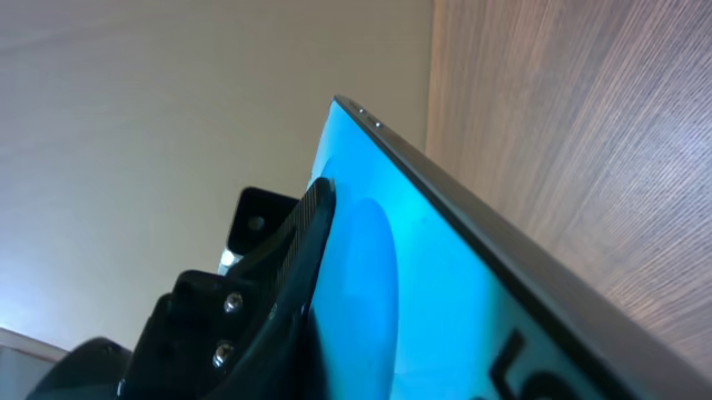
Input: Guess how far pixel (x=551, y=226) is from the lens. Reply in plain English.
Output: 38.4 cm or so.
Input: Depth to the turquoise screen near (x=446, y=290), please. Reply in plain English.
Output: I'd say 6.2 cm.
Input: So how much further back is pixel (x=107, y=240) than pixel (x=527, y=193), then? Reply in plain English.
Output: About 10.5 cm further away.
Input: Let me know the depth of pixel (x=57, y=58). Reply in plain English.
Output: Somewhere near 32.7 cm.
Input: How much distance separates the camera from pixel (x=139, y=168)? Reply in plain English.
Output: That's 44.2 cm.
Input: If I'm looking through this camera, how far away is pixel (x=189, y=128)? Reply in plain English.
Output: Pixel (x=189, y=128) sits about 42.9 cm away.
